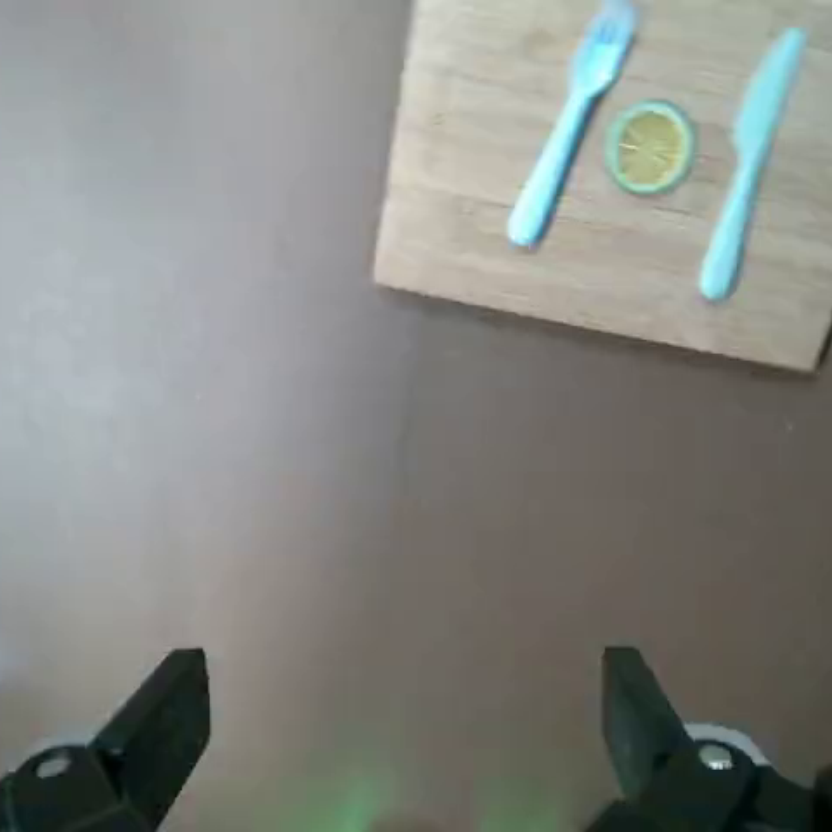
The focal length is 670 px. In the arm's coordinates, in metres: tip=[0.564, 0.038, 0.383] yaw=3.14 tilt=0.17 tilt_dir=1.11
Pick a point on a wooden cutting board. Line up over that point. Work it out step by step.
Wooden cutting board: pixel (616, 260)
Spot straight below the gripper: (475, 358)
Offset right in the picture ≈ 0.101 m
Offset up in the picture ≈ 0.073 m
Picture right, in the arm's axes = (cos(yaw), sin(yaw)) = (cos(3.14), sin(3.14)) = (-1.000, 0.002)
Picture up, in the arm's axes = (-sin(yaw), cos(yaw)) = (-0.002, -1.000)
Move = offset right × picture right + offset up × picture up = 0.101 × (-1.000, 0.002) + 0.073 × (-0.002, -1.000) = (-0.101, -0.073) m
New position = tip + move = (0.564, 0.038) + (-0.101, -0.073) = (0.463, -0.035) m
Distance to move = √((-0.101)² + (-0.073)²) = 0.125 m
Lined up to begin with (within 0.02 m)? 0.125 ≥ 0.02, so no
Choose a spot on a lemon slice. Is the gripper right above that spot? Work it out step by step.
Lemon slice: pixel (650, 139)
Spot straight below the gripper: (475, 358)
Offset right in the picture ≈ 0.120 m
Offset up in the picture ≈ 0.153 m
Picture right, in the arm's axes = (cos(yaw), sin(yaw)) = (cos(3.14), sin(3.14)) = (-1.000, 0.002)
Picture up, in the arm's axes = (-sin(yaw), cos(yaw)) = (-0.002, -1.000)
Move = offset right × picture right + offset up × picture up = 0.120 × (-1.000, 0.002) + 0.153 × (-0.002, -1.000) = (-0.120, -0.153) m
New position = tip + move = (0.564, 0.038) + (-0.120, -0.153) = (0.444, -0.115) m
Distance to move = √((-0.120)² + (-0.153)²) = 0.194 m
Lined up (within 0.02 m)? 0.194 ≥ 0.02, so no
